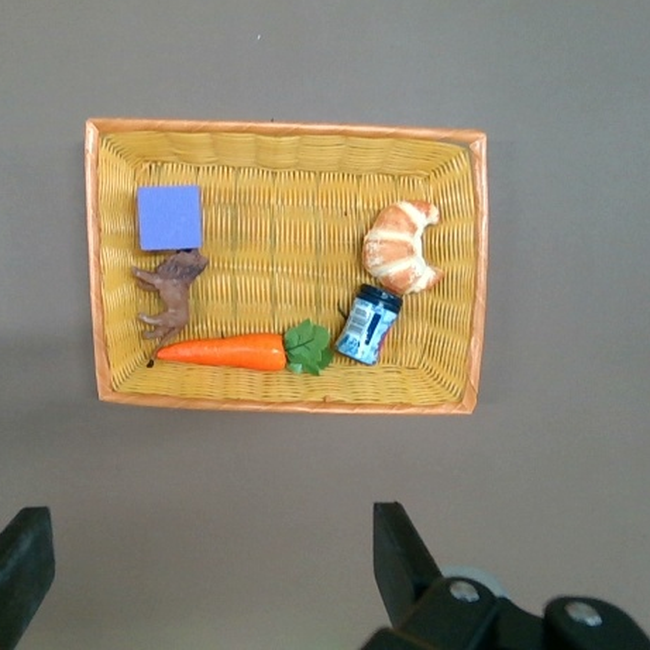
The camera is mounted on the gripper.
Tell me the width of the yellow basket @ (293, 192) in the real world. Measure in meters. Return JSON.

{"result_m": 0.393}

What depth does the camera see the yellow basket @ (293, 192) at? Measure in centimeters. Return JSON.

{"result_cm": 58.9}

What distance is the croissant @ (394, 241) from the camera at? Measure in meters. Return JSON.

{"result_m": 0.554}

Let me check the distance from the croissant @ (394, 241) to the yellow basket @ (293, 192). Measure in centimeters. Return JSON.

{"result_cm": 12.0}

